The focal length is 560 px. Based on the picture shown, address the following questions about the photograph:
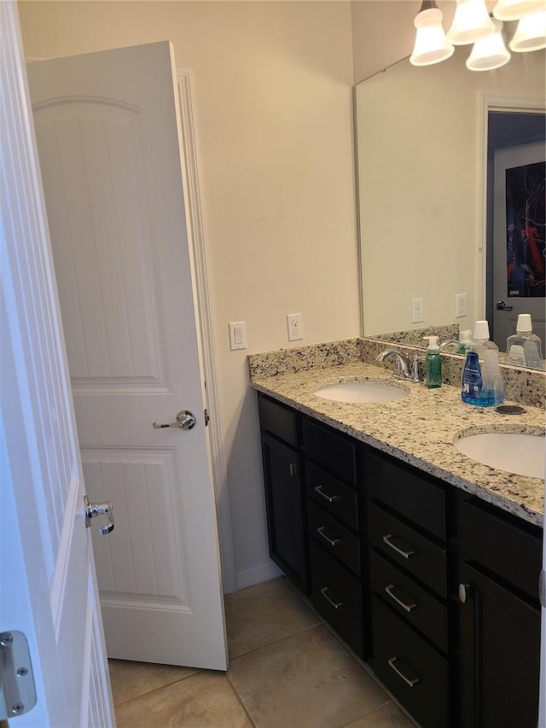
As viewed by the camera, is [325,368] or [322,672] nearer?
[322,672]

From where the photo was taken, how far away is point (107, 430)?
1847mm

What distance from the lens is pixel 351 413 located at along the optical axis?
1776 mm

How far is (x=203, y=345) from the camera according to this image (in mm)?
2211

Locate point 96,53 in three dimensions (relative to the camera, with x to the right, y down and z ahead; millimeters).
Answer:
(-508, -896, 1604)

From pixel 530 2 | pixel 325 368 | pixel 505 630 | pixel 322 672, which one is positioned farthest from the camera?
pixel 325 368

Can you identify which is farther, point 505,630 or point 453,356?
point 453,356

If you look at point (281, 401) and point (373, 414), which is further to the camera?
point (281, 401)

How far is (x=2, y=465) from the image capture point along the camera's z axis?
0.45 m

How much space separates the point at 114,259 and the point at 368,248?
46.2 inches

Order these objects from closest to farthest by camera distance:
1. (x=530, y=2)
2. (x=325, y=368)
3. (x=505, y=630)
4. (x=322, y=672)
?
(x=505, y=630), (x=530, y=2), (x=322, y=672), (x=325, y=368)

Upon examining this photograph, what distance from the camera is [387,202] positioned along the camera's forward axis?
92.5 inches

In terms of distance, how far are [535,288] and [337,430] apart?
2.47 feet

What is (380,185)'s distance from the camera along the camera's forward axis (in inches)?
92.9

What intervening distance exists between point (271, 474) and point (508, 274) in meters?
1.20

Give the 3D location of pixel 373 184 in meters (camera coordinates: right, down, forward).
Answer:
(0.43, -0.77, 2.38)

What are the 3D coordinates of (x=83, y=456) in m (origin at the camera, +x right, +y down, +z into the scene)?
(-0.63, 0.31, 1.86)

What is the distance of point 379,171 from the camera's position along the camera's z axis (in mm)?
2354

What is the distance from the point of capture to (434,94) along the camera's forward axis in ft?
6.66

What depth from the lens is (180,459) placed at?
1826 mm

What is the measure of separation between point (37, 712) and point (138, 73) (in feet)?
5.28

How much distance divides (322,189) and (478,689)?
1.86 metres

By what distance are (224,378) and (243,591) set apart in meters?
0.94
